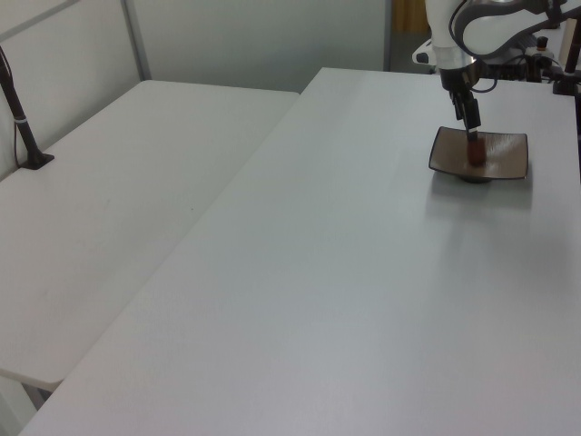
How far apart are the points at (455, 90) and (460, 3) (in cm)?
18.0
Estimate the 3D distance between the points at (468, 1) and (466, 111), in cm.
21.2
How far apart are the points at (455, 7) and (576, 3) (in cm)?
21.8
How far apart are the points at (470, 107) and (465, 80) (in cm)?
5.6
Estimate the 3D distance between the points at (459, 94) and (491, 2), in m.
0.237
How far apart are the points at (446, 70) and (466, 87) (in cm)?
5.4
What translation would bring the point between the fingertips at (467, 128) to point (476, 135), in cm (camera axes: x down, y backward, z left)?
2.4, 5.3, -0.2
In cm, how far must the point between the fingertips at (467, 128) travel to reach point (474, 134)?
5.9
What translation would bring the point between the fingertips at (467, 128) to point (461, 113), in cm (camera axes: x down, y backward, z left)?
-1.9, 6.8, 3.3
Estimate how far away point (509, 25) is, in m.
0.912
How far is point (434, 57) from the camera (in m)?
1.108
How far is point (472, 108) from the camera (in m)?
1.119
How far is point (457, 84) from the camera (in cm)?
112.2
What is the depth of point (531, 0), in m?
0.881
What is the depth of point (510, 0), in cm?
94.7
